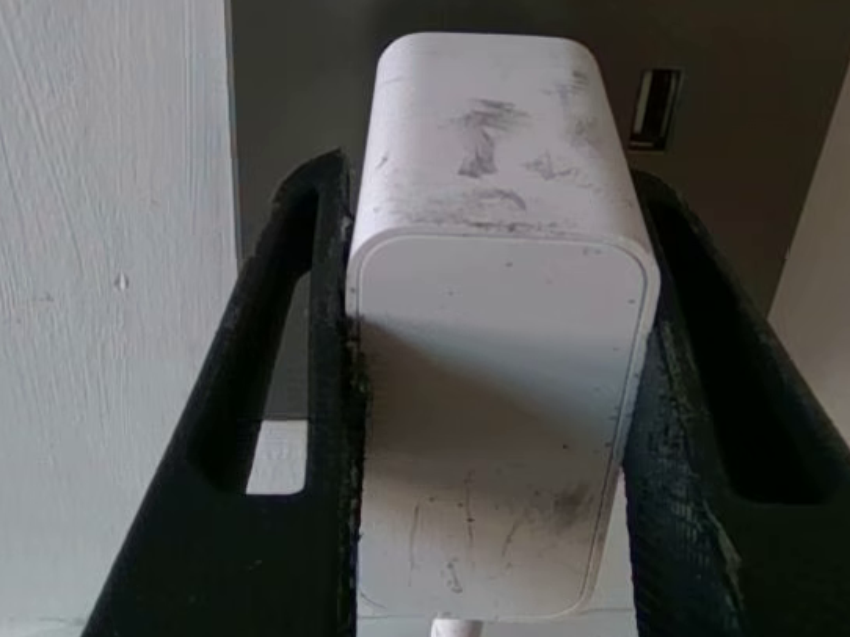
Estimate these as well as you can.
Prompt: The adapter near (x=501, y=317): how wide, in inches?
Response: 1.1 in

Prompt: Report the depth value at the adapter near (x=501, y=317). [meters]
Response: 0.101 m

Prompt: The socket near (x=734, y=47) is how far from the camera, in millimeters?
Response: 143 mm

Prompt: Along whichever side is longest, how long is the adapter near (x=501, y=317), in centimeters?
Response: 7.2 cm

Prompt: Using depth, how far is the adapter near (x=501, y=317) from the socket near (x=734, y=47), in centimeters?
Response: 6.6 cm

